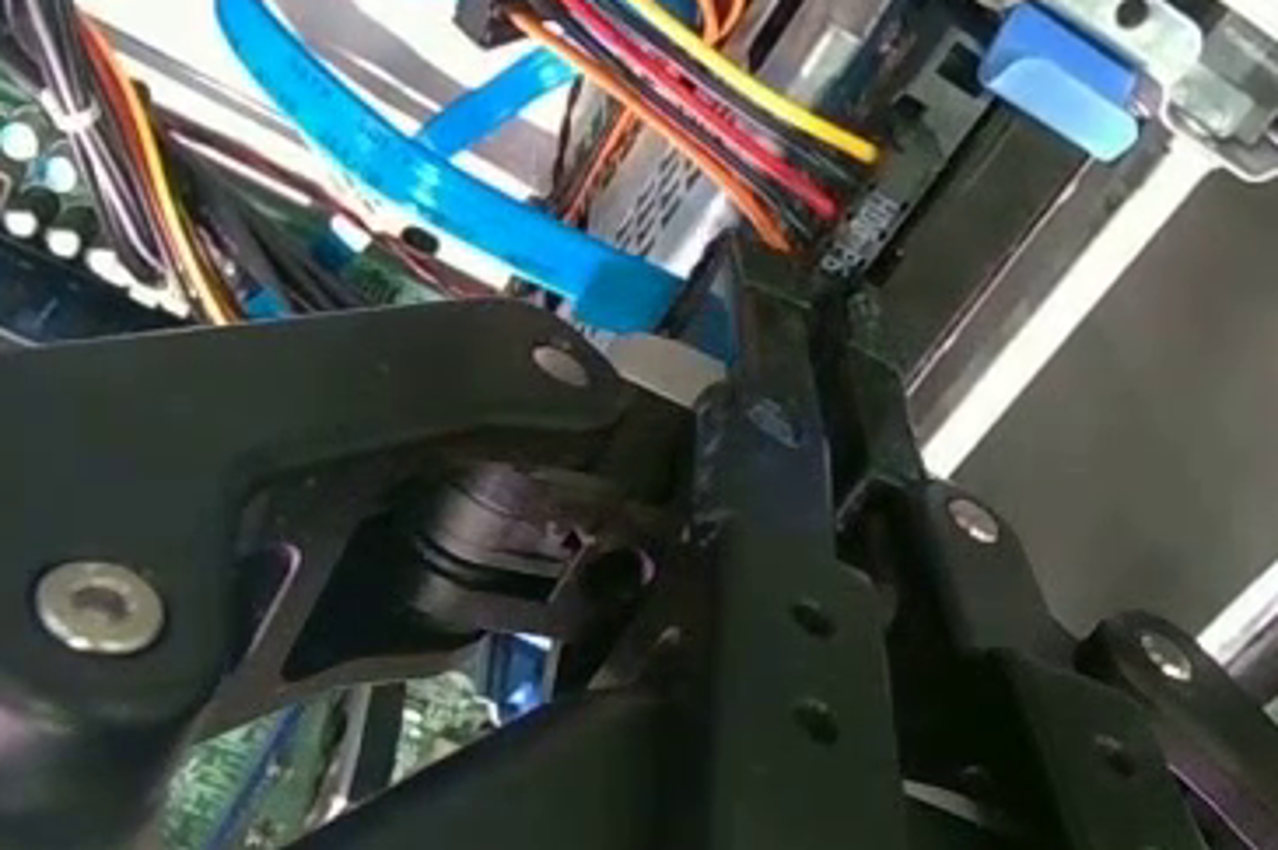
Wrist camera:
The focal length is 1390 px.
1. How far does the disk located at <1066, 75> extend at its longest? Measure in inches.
approximately 0.7 in
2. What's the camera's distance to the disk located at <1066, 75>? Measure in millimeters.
approximately 140 mm
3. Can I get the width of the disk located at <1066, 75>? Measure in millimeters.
approximately 10 mm
